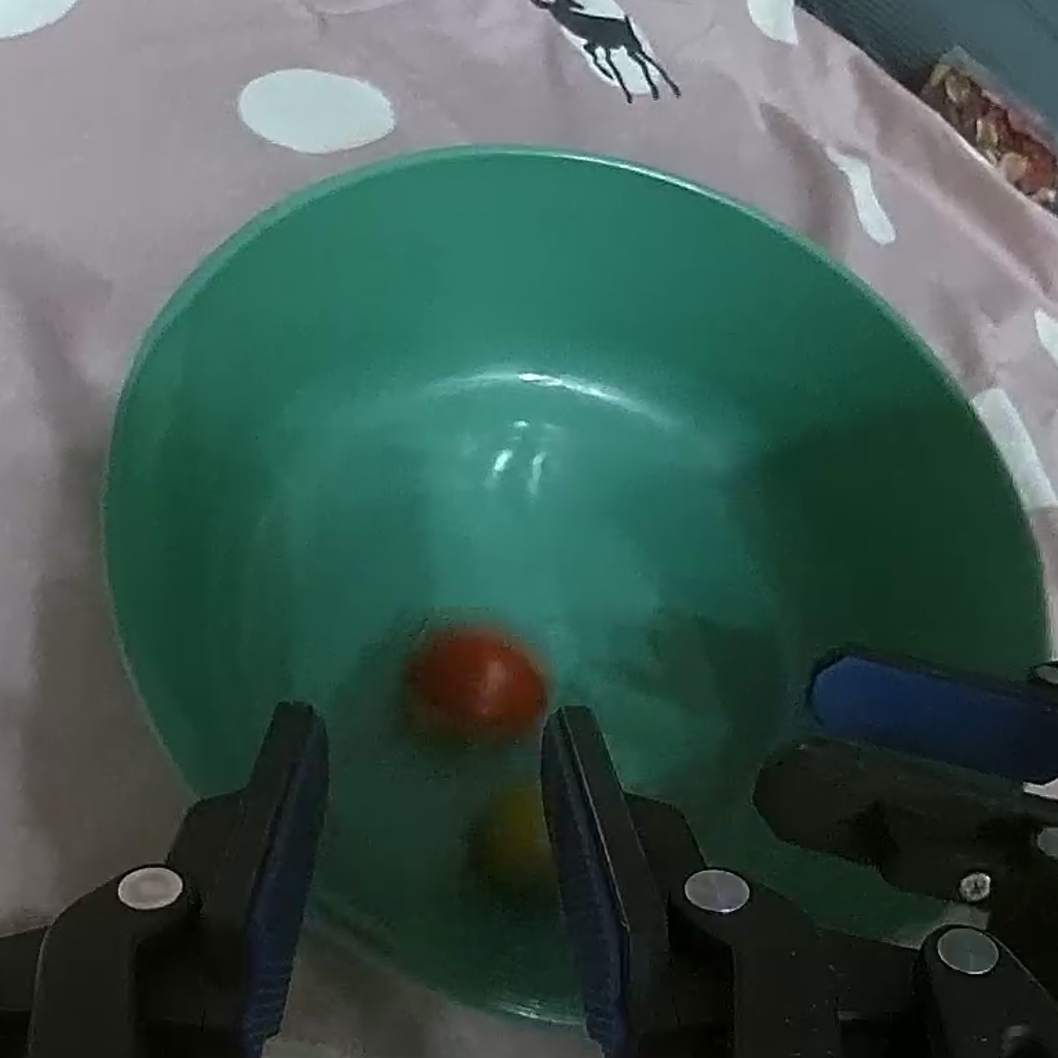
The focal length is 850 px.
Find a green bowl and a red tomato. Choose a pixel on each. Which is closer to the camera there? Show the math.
Green bowl: at (582, 407), depth ≈ 26.3 cm
Red tomato: at (474, 686), depth ≈ 18.5 cm
Depths: 18.5 < 26.3
Closer to the camera: red tomato
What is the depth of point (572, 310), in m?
0.253
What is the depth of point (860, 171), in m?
0.451
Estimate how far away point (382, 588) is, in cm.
22.0
